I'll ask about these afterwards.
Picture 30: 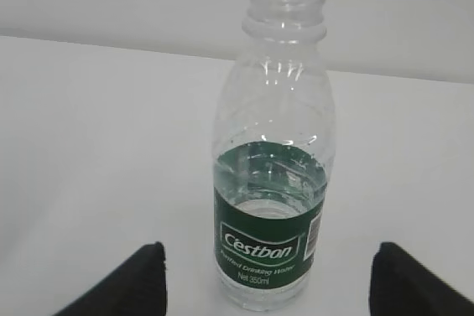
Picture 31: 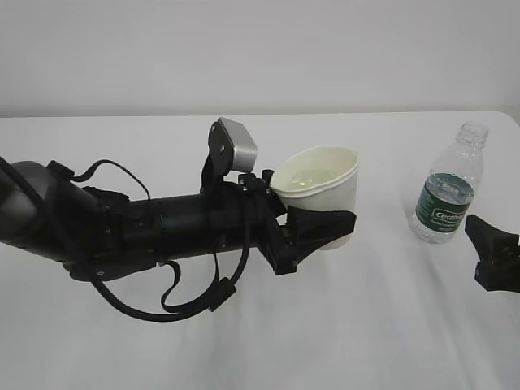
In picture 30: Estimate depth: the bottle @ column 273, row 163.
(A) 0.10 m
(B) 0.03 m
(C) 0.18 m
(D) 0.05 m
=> (C)
